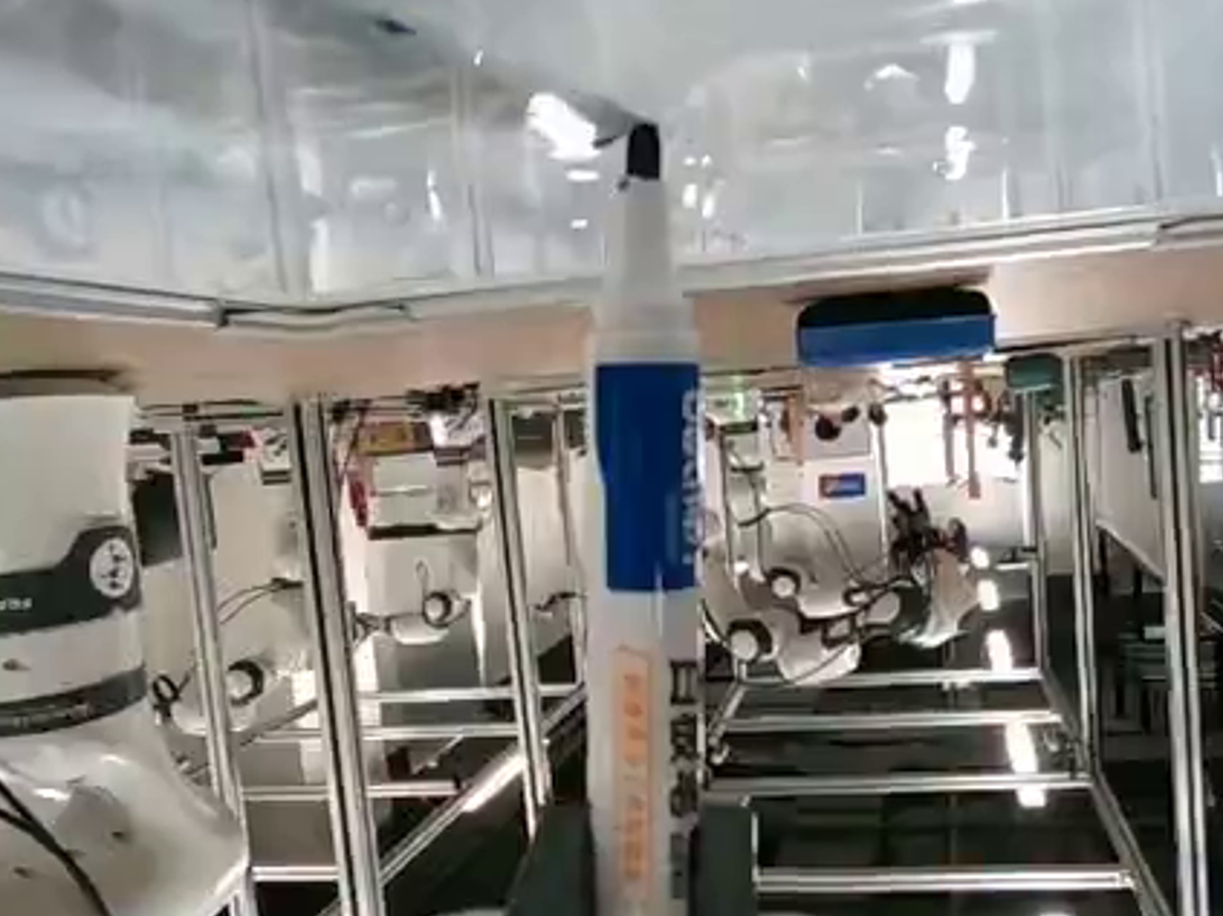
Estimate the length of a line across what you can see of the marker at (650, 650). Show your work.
True span ≈ 1.3 cm
Edge pixels: (588, 650), (698, 650)
Span in pixels = 698 − 588 = 110 px
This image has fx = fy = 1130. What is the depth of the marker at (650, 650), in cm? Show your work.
Depth = focal length × true span / span in pixels = 1130 × 1.3 / 110 = 13.4 cm
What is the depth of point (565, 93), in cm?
13.8
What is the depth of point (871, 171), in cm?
20.2
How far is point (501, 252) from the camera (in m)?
0.256
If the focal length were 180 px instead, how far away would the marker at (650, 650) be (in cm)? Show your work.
Depth = focal length × true span / span in pixels = 180 × 1.3 / 110 = 2.1 cm
